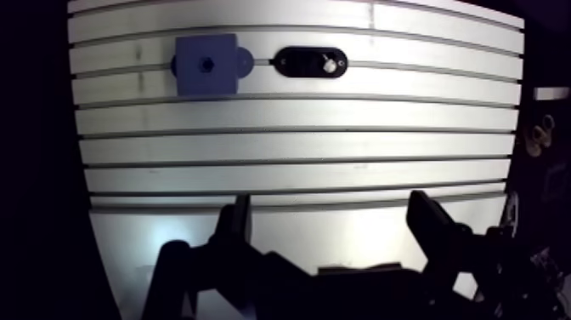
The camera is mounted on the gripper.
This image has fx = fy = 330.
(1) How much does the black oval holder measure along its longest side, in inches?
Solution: 4.4
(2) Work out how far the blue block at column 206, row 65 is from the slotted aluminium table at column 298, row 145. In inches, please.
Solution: 7.4
